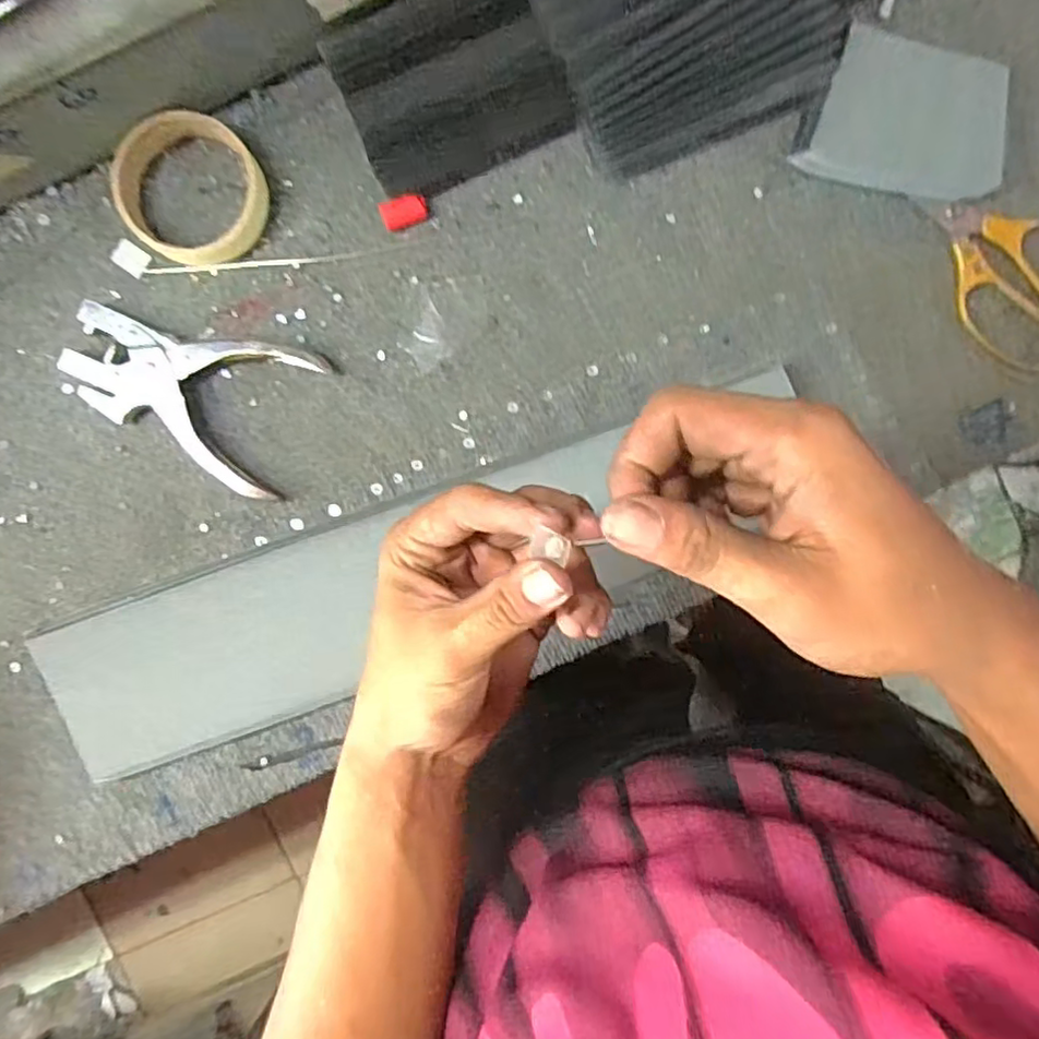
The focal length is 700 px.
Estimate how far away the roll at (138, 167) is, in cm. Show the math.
Edge pixels: (110, 189), (270, 189)
Real size across the view ~ 9.8 cm
Apparent size = 270 - 110 = 160 px
Distance = focal length * real size / apparent size = 700 * 9.8 / 160 = 42.9 cm
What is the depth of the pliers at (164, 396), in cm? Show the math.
Edge pixels: (82, 302), (281, 498)
Real size across the view ~ 17.5 cm
Apparent size = sqrt((281 - 82)**2 + (498 - 302)**2) = 279 px
Distance = focal length * real size / apparent size = 700 * 17.5 / 279 = 43.9 cm
